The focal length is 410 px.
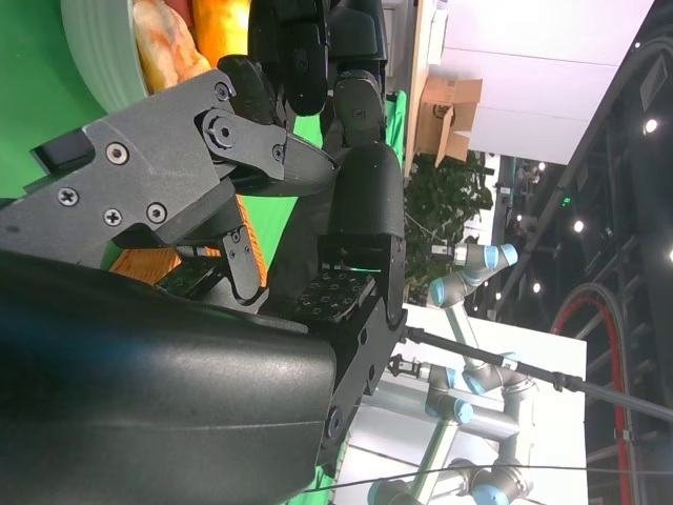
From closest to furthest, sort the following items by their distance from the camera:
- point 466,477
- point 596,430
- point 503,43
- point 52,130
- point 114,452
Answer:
point 114,452, point 52,130, point 466,477, point 503,43, point 596,430

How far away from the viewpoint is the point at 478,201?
4288mm

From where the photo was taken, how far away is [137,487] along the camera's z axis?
0.227 ft

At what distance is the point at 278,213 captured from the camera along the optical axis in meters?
0.72

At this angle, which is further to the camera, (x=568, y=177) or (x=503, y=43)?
(x=568, y=177)

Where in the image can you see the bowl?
(99, 54)

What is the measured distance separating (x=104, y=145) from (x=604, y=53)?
250.1 cm

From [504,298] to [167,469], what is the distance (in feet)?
17.91

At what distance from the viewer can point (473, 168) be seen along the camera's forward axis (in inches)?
166.49

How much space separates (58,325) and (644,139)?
15.512ft

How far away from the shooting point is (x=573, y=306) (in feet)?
14.49

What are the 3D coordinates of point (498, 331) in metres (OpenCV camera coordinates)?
(0.750, 0.384, 1.947)

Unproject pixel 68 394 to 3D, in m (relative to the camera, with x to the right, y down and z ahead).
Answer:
(-0.042, 0.022, 0.063)

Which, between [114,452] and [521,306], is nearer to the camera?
[114,452]

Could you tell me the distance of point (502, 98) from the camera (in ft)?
7.56

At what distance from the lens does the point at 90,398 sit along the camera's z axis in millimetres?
64

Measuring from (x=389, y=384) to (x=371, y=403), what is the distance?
0.13 m

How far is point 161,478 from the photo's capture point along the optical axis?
72 millimetres
